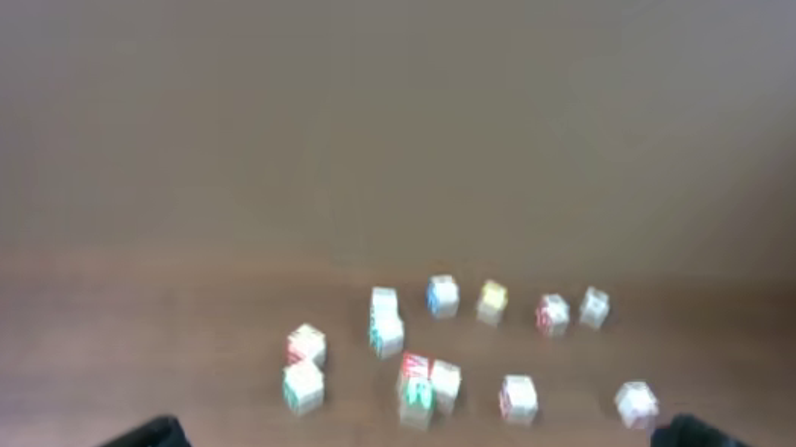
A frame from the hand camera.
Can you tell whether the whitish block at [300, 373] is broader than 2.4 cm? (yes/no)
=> Yes.
